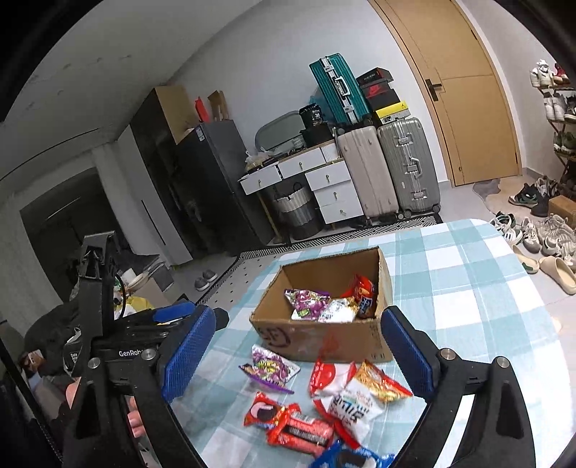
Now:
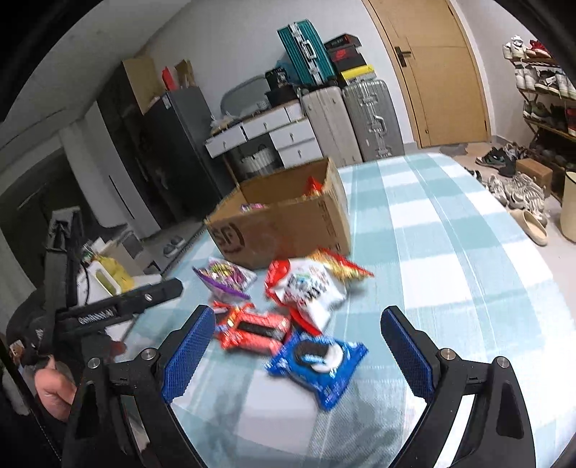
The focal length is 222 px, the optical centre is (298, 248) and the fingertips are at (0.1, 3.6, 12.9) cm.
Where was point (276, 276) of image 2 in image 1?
[321, 380]
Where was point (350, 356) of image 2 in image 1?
[381, 466]
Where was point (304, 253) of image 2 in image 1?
[349, 357]
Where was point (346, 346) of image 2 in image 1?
[380, 459]
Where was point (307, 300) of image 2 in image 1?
[352, 421]
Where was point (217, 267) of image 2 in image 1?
[262, 364]
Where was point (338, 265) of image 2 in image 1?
[382, 390]
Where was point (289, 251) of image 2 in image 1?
[334, 350]
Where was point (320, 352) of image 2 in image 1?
[358, 463]
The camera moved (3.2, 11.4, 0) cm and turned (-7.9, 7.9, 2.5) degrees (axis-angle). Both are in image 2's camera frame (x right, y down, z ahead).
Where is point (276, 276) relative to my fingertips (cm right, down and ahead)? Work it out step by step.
Same point in image 1: (321, 380)
Lens distortion: too large to triangulate
Depth by eye ≈ 31.1 cm
Right of the camera = (x - centre x) · depth / focal length = (276 - 298) · 31.1 / 222 = -3.1 cm
Down from the camera = (y - centre y) · depth / focal length = (276 - 248) · 31.1 / 222 = 3.9 cm
From the fingertips = (right, down, depth) - fingertips = (-3.1, 3.9, 31.1) - (0.1, 3.6, 12.9) = (-3.2, 0.3, 18.2) cm
Is that point where the fingertips would close? no
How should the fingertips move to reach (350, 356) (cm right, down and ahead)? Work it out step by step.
Same point in image 1: (381, 466)
Lens distortion: too large to triangulate
Depth by eye ≈ 18.0 cm
Right of the camera ≈ 4.7 cm
Down from the camera ≈ 9.8 cm
From the fingertips = (right, down, depth) - fingertips = (4.7, 9.8, 18.0) - (0.1, 3.6, 12.9) = (4.6, 6.2, 5.1) cm
Is that point where the fingertips would close? no
